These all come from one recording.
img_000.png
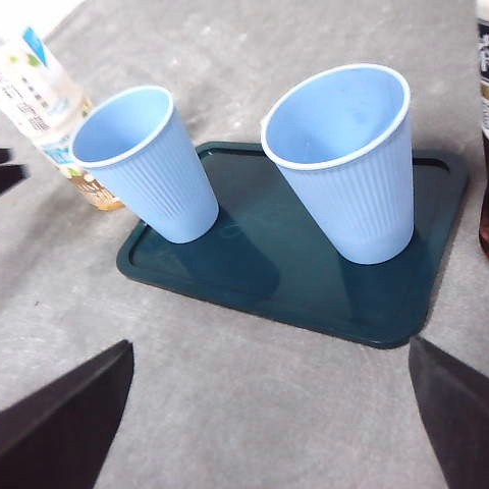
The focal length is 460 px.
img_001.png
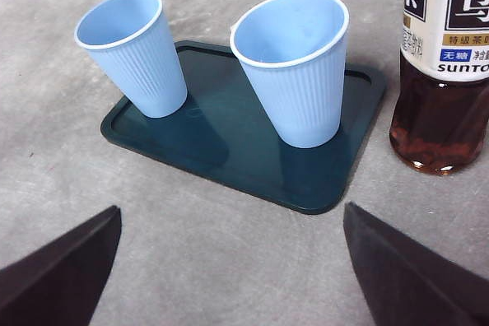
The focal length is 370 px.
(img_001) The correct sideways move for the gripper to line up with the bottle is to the right.
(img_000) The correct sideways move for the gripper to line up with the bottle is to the left.
